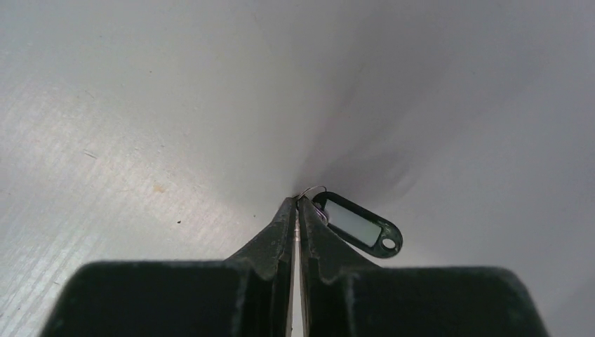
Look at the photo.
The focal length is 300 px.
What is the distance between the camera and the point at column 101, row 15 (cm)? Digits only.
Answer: 11.2
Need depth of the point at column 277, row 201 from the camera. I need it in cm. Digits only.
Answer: 15.4
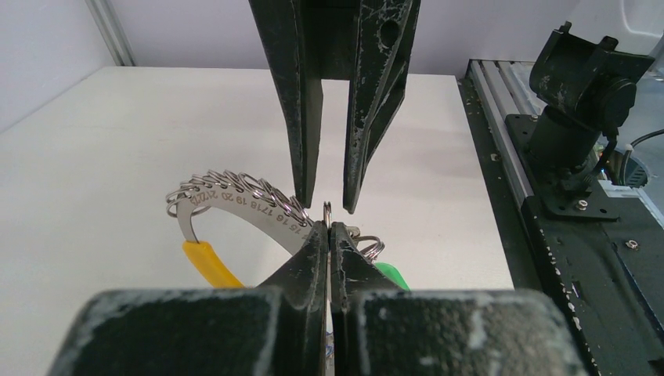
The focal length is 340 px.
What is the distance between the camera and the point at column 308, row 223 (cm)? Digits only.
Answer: 15.5
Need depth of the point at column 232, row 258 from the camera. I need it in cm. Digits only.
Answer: 32.9
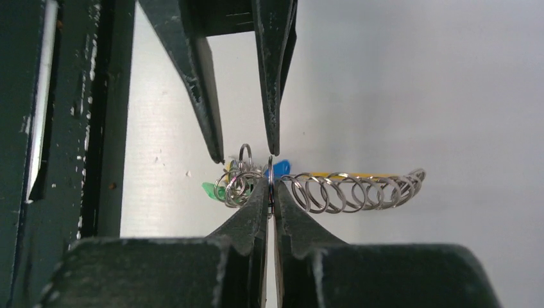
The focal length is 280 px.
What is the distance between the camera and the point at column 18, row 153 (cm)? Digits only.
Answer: 29.5
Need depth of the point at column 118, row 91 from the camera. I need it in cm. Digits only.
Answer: 32.5
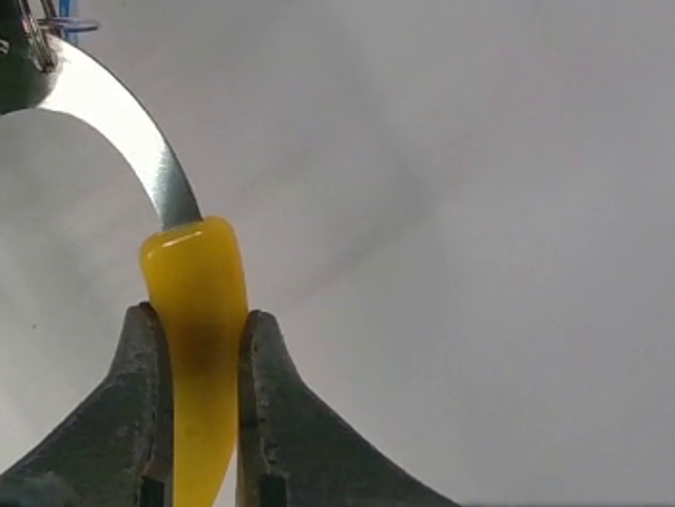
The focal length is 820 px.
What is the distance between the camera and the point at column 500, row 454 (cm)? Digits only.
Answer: 34.1
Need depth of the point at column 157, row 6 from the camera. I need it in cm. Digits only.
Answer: 26.6
